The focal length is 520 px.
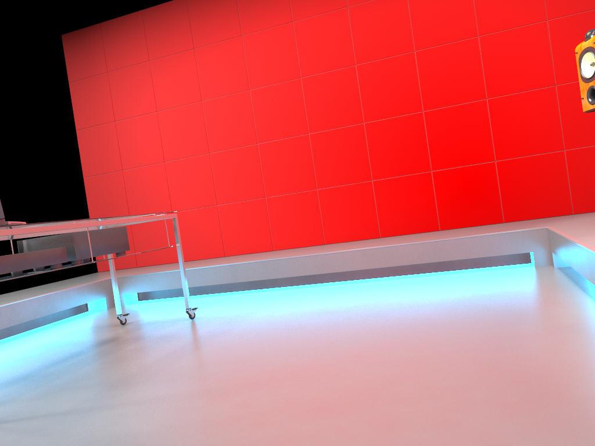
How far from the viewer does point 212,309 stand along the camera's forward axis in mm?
3536

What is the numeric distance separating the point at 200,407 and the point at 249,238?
3215 millimetres

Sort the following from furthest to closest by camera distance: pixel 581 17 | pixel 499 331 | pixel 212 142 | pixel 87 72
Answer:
1. pixel 87 72
2. pixel 212 142
3. pixel 581 17
4. pixel 499 331

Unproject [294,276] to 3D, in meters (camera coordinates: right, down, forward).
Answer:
(-0.02, 0.40, 3.86)

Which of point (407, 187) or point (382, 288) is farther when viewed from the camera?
point (407, 187)

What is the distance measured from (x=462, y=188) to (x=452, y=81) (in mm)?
869

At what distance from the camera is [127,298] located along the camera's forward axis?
174 inches

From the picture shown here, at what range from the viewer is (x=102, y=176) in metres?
5.31

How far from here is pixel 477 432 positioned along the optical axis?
3.99ft

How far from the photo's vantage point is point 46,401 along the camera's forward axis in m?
1.96

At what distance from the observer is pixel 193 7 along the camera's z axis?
4.86 metres

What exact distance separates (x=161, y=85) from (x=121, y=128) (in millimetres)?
624

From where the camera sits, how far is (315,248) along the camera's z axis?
14.3 ft

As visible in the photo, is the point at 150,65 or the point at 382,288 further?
the point at 150,65

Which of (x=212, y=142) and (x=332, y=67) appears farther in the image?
(x=212, y=142)

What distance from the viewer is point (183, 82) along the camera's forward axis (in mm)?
4942

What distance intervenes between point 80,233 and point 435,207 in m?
2.80

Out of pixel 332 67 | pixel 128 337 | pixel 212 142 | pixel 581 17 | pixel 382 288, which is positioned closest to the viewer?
pixel 128 337

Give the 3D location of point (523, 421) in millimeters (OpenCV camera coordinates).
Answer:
(545, 477, 1240)

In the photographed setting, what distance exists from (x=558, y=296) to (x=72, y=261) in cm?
239

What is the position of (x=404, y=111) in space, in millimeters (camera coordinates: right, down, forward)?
(892, -931, 4311)

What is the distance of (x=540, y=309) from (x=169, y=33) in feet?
13.7

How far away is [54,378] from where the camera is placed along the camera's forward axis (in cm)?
229
